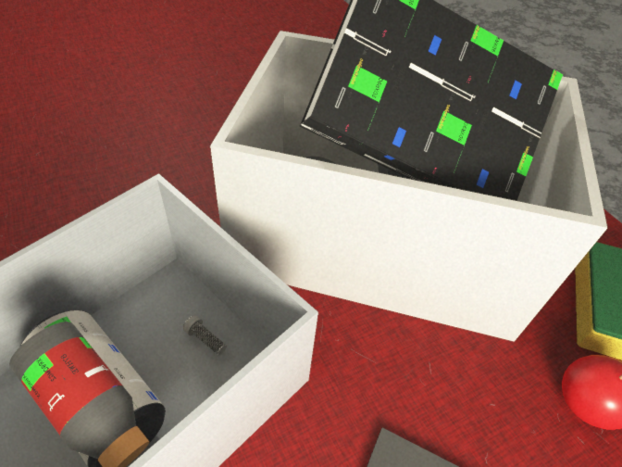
(1) Report the depth value at the bolt at [204, 334]. Measure in inches.
Solution: roughly 17.3 inches
(2) Say the depth of the bottle at [80, 395]. Measure in inches.
Solution: roughly 11.6 inches
(3) Tell me which of the book at [432, 96] and the spot at [540, 44] sits nearer to the lens.
Solution: the book at [432, 96]
(4) Tell me: the spot at [423, 395] or the spot at [263, 399], which is nearer the camera?
Solution: the spot at [263, 399]
(5) how far is it the book at [432, 96] to the bolt at [204, 334]
Measure in inches.
Solution: roughly 11.4 inches
